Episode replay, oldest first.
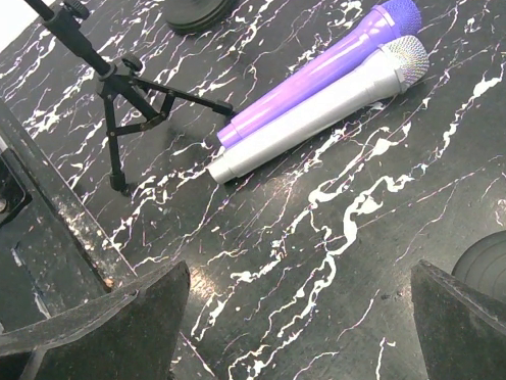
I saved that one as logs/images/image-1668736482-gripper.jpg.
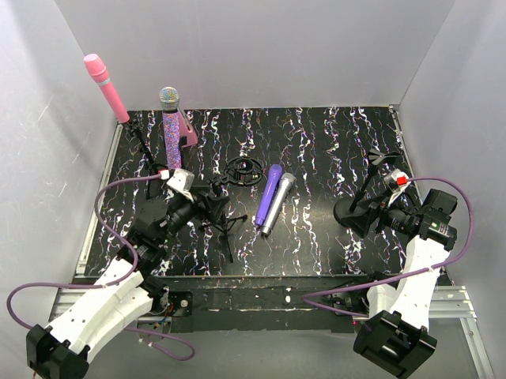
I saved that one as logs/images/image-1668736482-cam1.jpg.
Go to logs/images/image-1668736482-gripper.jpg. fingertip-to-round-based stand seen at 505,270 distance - 205 mm
